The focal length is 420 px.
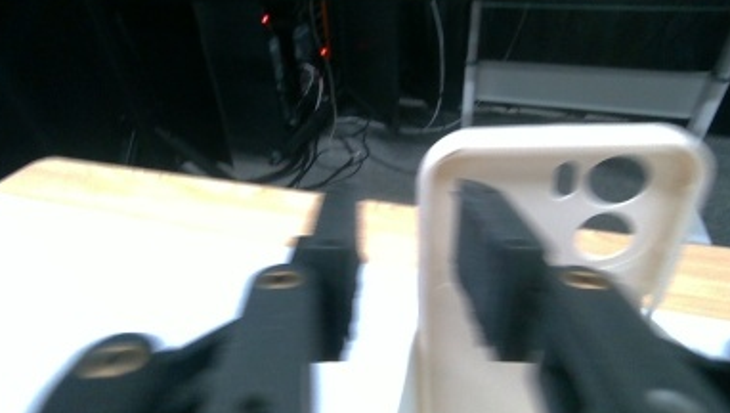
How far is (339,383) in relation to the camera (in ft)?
0.808

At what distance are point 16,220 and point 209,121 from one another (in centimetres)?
112.5

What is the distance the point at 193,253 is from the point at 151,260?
1.33 inches

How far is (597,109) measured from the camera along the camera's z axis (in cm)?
146.5

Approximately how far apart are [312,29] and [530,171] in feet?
6.396

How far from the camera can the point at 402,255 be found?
0.335 meters

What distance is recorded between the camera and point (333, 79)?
200.2cm

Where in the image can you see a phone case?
[562,262]

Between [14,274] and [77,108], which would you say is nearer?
[14,274]

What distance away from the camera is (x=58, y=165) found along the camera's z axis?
1.745 ft

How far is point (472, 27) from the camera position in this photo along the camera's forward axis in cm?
140.3

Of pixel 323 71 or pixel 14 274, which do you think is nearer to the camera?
pixel 14 274

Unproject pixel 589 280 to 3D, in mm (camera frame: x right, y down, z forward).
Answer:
(39, 13, 71)

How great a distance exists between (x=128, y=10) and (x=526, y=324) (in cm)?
151.9

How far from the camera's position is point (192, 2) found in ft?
3.923

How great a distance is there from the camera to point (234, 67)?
1409 mm

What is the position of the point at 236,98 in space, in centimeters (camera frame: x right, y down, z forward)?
(-45.2, -38.0, 146.9)

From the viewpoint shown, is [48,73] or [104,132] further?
[104,132]
